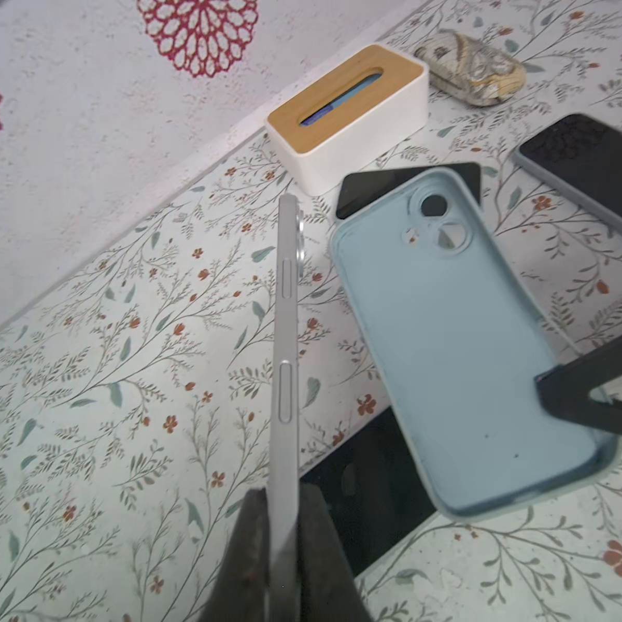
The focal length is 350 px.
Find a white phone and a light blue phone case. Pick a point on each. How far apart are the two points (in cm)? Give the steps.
White phone: pixel (282, 486), depth ≈ 8.2 cm
Light blue phone case: pixel (448, 316), depth ≈ 17.2 cm
Offset across the image ≈ 8.8 cm
Depth offset = 17.2 − 8.2 = 9.0 cm
Straight-line distance = √(offset across the image² + depth offset²) = √(8.8² + 9.0²) = 12.6 cm
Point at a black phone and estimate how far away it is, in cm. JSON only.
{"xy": [365, 186], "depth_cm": 40.9}
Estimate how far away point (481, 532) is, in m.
0.230
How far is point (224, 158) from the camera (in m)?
0.579
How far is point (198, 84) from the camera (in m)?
0.519
